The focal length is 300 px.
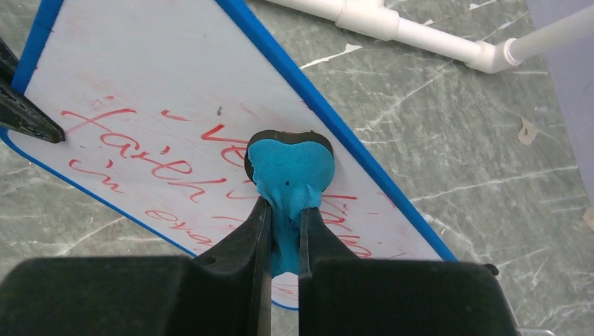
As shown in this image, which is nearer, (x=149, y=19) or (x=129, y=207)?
(x=149, y=19)

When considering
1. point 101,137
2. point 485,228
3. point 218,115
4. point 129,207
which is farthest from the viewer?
point 485,228

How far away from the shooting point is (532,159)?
435mm

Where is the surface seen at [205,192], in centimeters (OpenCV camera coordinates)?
(-6.2, 1.7, 19.4)

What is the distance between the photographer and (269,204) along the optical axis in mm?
134

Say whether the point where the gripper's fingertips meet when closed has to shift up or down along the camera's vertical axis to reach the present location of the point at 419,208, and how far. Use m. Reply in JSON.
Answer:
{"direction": "down", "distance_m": 0.035}

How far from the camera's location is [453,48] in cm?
37.4

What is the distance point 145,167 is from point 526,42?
1.363 ft

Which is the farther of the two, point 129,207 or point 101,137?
point 129,207

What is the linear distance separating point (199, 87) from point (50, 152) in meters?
0.142

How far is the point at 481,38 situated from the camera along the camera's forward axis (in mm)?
414

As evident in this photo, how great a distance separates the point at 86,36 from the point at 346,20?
281mm

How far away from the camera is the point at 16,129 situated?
0.564 feet

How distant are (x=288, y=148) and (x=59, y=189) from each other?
0.931 feet

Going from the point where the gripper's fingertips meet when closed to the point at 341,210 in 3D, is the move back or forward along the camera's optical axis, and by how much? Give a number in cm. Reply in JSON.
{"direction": "forward", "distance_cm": 2.5}

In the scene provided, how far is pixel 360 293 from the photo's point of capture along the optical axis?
0.107ft

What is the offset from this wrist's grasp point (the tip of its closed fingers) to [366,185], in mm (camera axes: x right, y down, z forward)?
(38, -9, 2)

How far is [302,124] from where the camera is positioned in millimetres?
130

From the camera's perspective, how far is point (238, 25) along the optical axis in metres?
0.103

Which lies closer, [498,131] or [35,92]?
[35,92]

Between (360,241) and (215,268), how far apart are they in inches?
5.53

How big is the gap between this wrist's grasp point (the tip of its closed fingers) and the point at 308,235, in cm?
5.4

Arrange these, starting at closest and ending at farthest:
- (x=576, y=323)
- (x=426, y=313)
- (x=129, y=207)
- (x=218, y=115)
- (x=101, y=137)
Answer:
(x=426, y=313) < (x=218, y=115) < (x=101, y=137) < (x=129, y=207) < (x=576, y=323)

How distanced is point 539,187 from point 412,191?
212 millimetres

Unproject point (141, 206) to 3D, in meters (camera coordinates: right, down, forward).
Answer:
(-0.121, 0.030, 0.227)

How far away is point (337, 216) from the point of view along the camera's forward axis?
0.591 feet

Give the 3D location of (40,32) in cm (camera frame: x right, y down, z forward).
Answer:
(-10.8, -5.5, 12.3)
